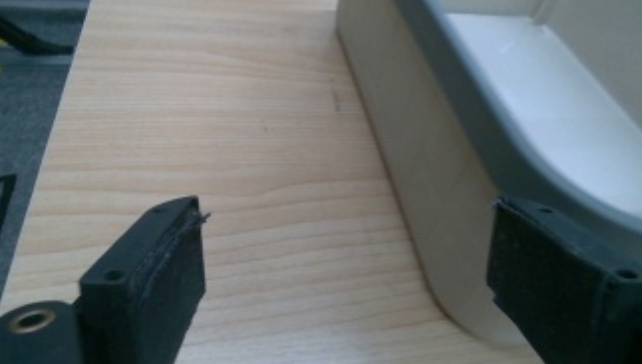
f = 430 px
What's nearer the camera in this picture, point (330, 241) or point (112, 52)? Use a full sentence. For point (330, 241) versus point (112, 52), closer to the camera is point (330, 241).
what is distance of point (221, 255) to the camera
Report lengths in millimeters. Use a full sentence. Point (221, 255) lies at roughly 178 millimetres from the camera.
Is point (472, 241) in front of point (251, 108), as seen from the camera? Yes.
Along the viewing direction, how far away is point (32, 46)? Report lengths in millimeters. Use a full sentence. Point (32, 46) has a depth from the camera of 1137 millimetres.
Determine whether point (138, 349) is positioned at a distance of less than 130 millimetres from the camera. Yes.
